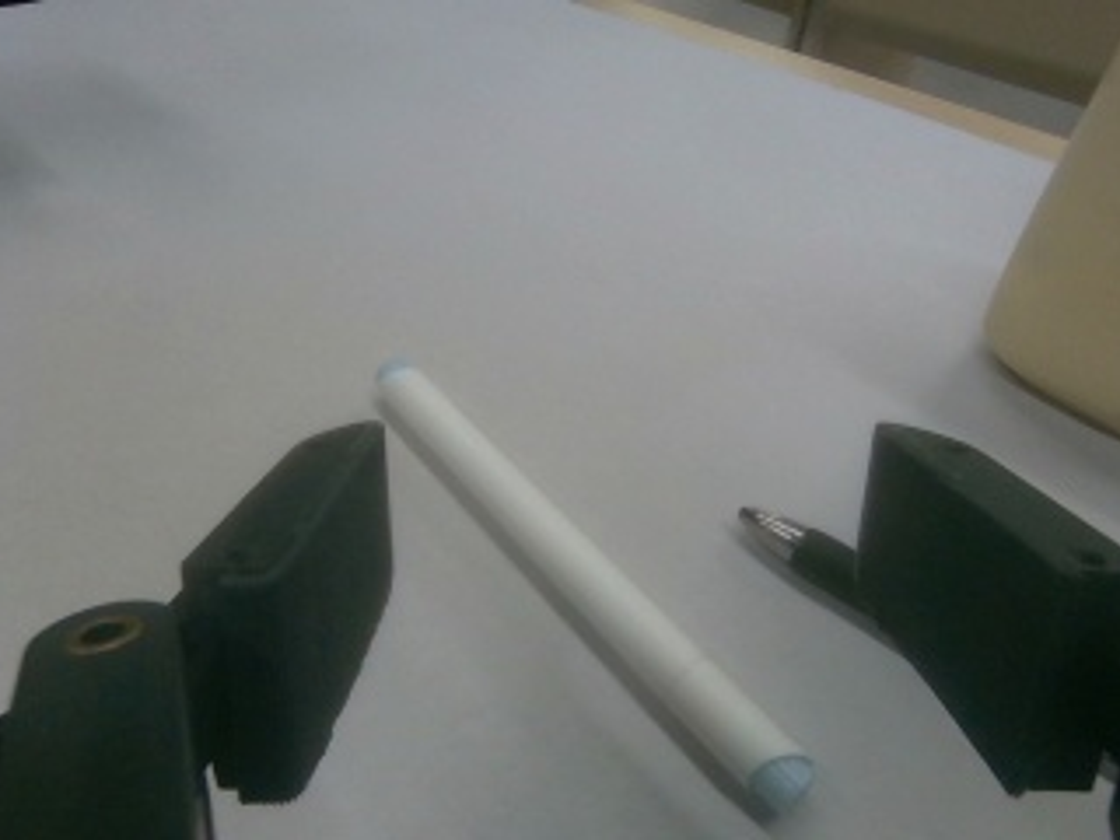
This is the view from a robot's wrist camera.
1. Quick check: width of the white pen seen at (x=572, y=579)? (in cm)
1.2 centimeters
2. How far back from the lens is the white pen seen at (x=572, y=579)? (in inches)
6.8 inches
